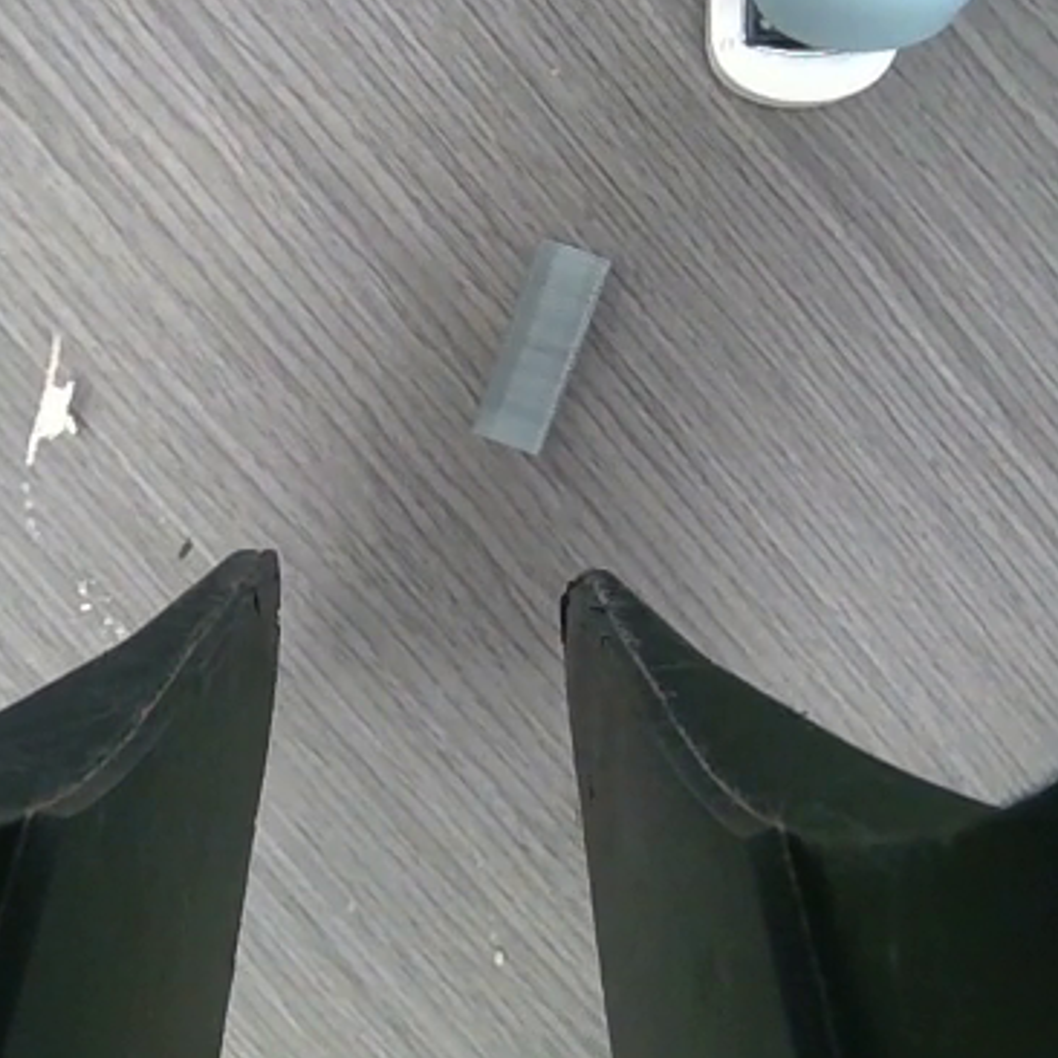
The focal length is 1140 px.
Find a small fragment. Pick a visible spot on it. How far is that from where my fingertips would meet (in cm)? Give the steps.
Where the fingertips would meet: pixel (416, 586), depth ≈ 14.9 cm
Small fragment: pixel (565, 278), depth ≈ 19.1 cm
Forward = object depth - fingertip depth = 19.1 - 14.9 = 4.2 cm
Right of the fingertips ≈ 2.4 cm
Down from the fingertips ≈ -4.7 cm
Straight-line distance = sqrt(forward^2 + right^2 + down^2) = sqrt(4.2^2 + 2.4^2 + (-4.7)^2) = 6.7 cm
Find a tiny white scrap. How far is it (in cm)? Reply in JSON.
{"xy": [59, 423], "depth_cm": 20.0}
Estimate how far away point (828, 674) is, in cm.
19.6
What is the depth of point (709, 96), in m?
0.186
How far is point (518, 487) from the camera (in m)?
0.196
